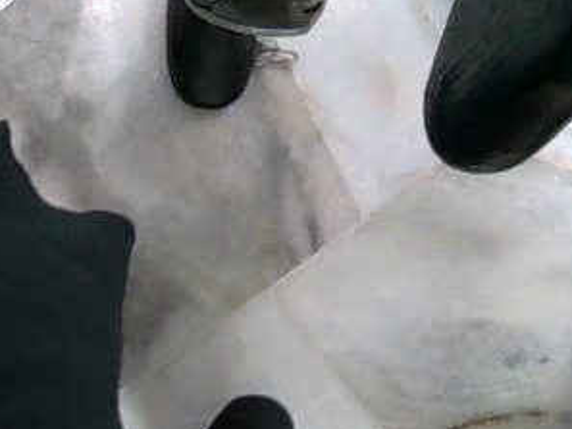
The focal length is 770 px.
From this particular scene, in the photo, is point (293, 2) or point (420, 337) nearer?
point (293, 2)

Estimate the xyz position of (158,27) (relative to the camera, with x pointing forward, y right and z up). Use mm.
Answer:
(603, -101, 148)

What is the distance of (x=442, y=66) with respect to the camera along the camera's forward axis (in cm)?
10.3

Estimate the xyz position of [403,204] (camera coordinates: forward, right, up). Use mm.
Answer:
(644, 93, 8)

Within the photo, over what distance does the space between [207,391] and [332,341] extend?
4.28 inches

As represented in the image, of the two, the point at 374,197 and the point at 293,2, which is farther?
the point at 374,197

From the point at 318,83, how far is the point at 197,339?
22.7 cm

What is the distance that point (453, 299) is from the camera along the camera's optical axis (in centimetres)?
65.4

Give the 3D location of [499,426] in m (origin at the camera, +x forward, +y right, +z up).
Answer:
(0.662, 0.174, -0.175)

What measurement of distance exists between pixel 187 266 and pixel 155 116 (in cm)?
12.2

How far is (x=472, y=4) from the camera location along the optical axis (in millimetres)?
96

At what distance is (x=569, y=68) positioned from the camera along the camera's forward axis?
77 mm

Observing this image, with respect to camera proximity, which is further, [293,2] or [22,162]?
[22,162]

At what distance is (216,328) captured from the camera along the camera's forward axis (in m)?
0.614

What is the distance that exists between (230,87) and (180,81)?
3.9 cm

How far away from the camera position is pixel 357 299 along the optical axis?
638 millimetres

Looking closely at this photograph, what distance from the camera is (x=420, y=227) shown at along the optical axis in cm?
64.8

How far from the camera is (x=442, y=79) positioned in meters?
0.102

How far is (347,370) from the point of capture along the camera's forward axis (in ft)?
2.088

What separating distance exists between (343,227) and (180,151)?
14.6cm
